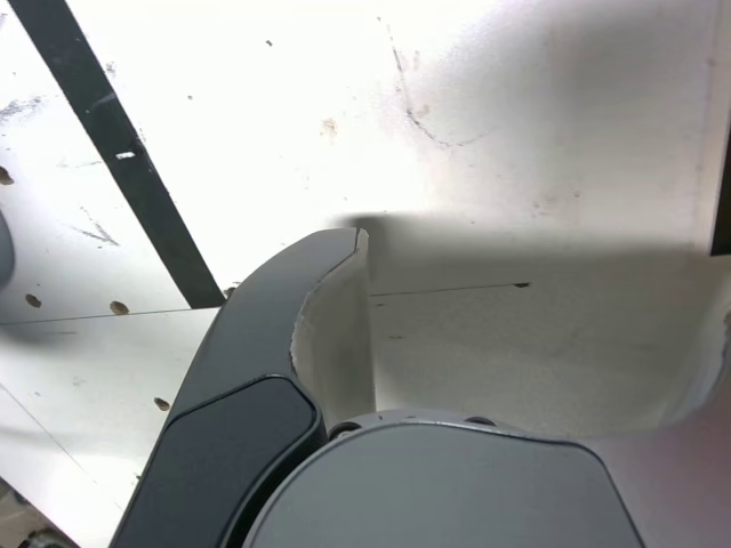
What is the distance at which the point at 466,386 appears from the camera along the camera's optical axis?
18.2 cm

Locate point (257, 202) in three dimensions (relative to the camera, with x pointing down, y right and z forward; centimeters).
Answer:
(-2.5, -3.6, 15.5)

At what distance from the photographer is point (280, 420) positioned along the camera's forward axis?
68mm

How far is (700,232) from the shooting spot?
0.413ft

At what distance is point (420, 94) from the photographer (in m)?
0.12

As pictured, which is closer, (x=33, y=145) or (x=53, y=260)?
(x=33, y=145)

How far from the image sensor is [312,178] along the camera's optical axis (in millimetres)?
145

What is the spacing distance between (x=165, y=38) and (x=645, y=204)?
0.483 ft

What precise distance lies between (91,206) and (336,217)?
10.0cm

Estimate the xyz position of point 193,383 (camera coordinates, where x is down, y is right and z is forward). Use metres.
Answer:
(0.019, -0.029, 0.077)

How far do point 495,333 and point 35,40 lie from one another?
0.18 m

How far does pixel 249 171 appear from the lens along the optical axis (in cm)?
14.9

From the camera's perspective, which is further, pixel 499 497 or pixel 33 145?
pixel 33 145

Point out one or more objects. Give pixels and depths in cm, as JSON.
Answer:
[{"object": "narrow black strip", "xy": [114, 147], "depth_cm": 15.6}]

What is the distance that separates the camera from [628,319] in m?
0.15

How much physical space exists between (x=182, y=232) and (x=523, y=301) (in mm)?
128

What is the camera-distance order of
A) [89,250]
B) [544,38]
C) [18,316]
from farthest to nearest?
[18,316] → [89,250] → [544,38]

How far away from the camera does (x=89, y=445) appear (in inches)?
11.57
